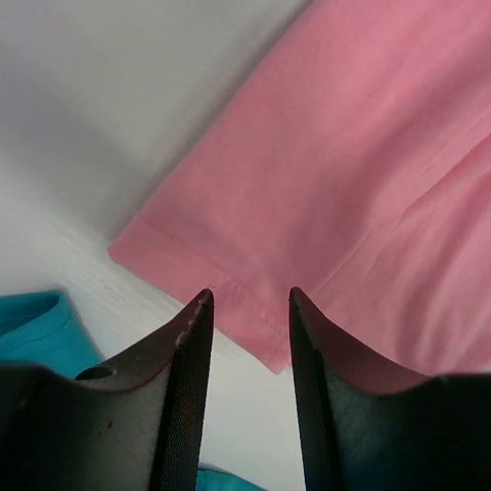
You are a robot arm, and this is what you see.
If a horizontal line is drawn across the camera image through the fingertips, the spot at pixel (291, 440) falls below it.
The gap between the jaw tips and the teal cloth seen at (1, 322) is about 0.120 meters.
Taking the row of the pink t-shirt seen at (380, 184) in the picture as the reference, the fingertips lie below it.
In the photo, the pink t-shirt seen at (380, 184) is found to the right of the gripper.
